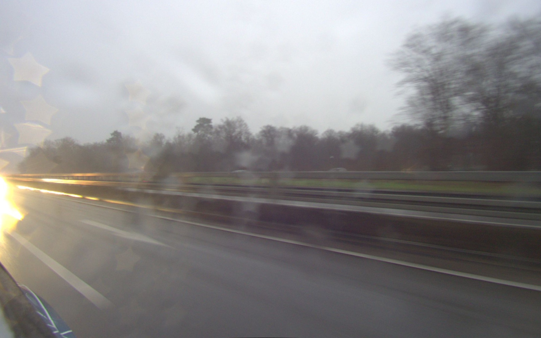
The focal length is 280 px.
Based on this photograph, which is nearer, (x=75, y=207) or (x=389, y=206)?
(x=389, y=206)

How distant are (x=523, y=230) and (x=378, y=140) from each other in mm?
3045

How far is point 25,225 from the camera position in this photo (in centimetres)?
806

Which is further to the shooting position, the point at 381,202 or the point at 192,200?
the point at 192,200

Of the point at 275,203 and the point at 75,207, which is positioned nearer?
the point at 275,203

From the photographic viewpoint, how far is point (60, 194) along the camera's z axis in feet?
66.5

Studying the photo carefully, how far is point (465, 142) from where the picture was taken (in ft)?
89.5

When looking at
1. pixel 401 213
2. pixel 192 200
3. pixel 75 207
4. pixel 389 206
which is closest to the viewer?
pixel 389 206

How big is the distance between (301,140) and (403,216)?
6839 cm

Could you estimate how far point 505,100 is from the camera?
22133mm

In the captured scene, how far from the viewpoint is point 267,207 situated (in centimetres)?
908

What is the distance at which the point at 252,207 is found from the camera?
8.80 metres

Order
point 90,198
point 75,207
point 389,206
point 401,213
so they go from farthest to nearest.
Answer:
point 90,198 → point 75,207 → point 401,213 → point 389,206

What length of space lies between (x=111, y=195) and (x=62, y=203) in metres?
2.67

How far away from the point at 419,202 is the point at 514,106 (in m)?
24.4

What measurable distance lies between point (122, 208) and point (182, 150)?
219ft

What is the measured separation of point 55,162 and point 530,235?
3243 centimetres

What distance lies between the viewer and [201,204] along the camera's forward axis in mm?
10759

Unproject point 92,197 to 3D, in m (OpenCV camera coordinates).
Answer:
(-9.95, 1.66, 16.11)

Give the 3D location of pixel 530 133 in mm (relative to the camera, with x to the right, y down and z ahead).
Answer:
(23231, -2904, 24672)

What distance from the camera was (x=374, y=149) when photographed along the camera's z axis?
6.79 meters

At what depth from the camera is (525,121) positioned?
1018 inches

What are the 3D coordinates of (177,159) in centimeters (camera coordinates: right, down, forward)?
(-2405, -224, 7622)
